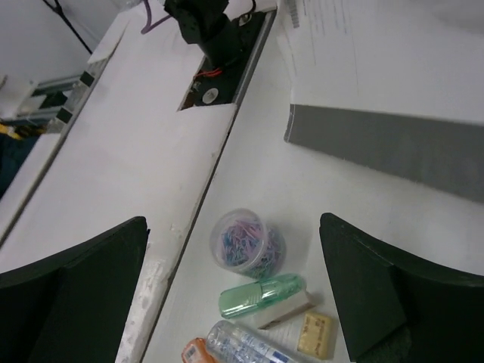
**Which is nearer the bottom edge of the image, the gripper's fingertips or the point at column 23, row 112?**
The gripper's fingertips.

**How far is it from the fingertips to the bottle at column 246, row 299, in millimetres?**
Approximately 166 mm.

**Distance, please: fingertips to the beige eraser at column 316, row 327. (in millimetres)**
Approximately 152 mm.

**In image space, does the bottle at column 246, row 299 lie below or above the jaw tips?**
Below.

